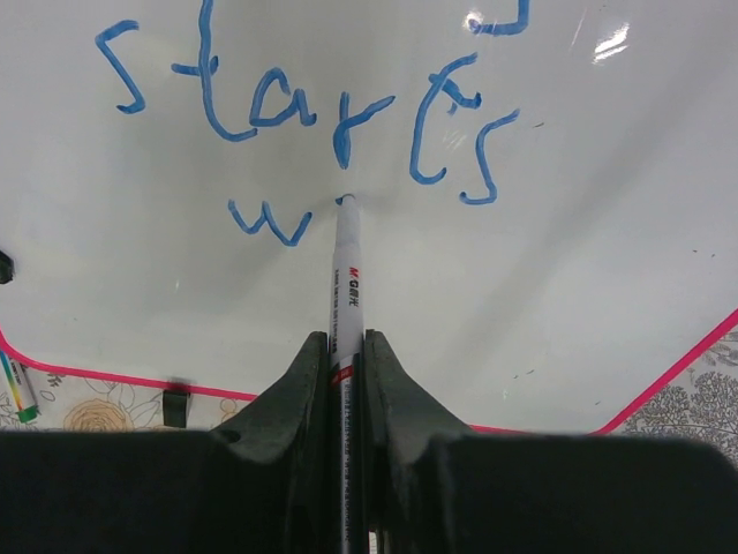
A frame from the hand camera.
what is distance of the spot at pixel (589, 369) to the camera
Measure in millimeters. 262 mm
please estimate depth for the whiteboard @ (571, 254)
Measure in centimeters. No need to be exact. 21 cm
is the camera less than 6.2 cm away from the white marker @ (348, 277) no
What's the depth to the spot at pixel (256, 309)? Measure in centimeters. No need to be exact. 23 cm
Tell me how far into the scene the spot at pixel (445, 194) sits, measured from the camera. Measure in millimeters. 186 mm
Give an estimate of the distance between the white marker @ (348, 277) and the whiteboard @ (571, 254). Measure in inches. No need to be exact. 4 in
